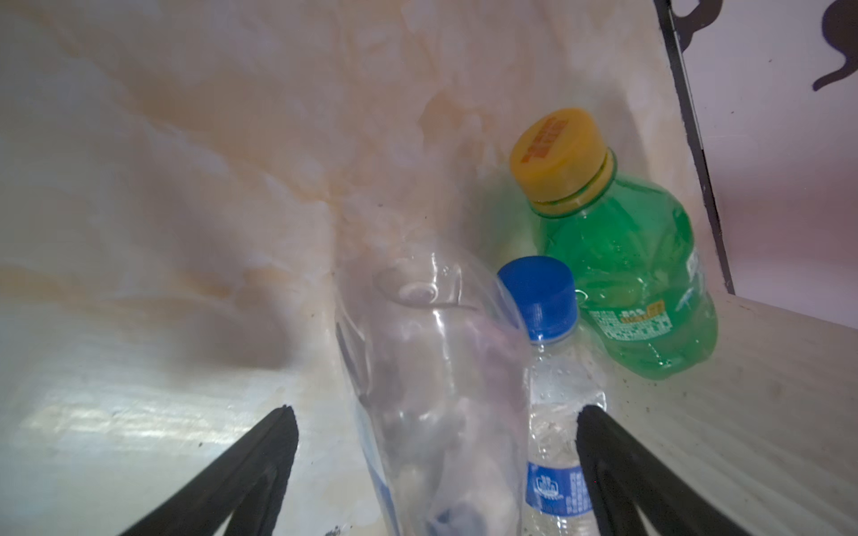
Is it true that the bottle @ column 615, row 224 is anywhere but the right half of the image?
no

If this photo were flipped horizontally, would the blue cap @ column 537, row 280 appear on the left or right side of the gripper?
left

